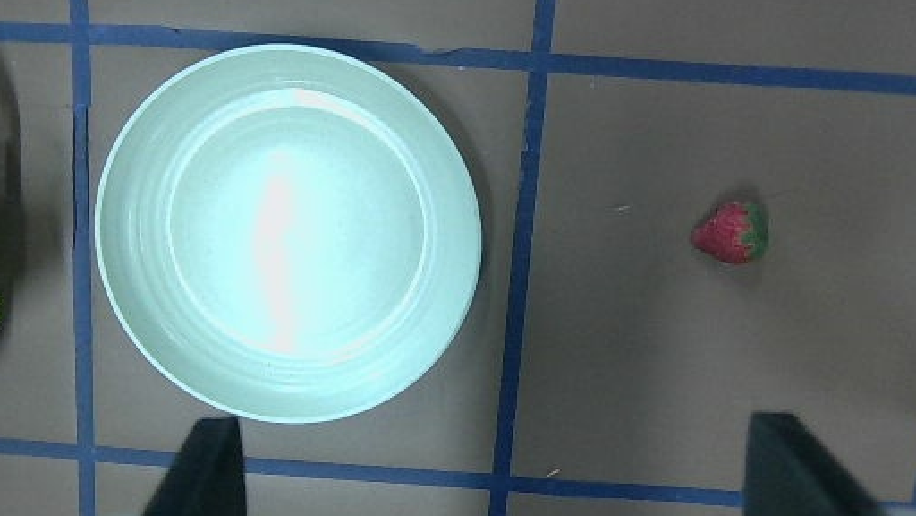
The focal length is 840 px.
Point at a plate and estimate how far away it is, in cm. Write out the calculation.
Location: (288, 228)
Endpoints: (95, 233), (480, 233)
Span in pixels = 480 - 95 = 385 px
Real span ~ 19.9 cm
Distance from the camera = focal length * real span / span in pixels = 840 * 19.9 / 385 = 43.4 cm
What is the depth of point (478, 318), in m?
0.461
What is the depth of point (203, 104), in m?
0.425
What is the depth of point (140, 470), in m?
0.485
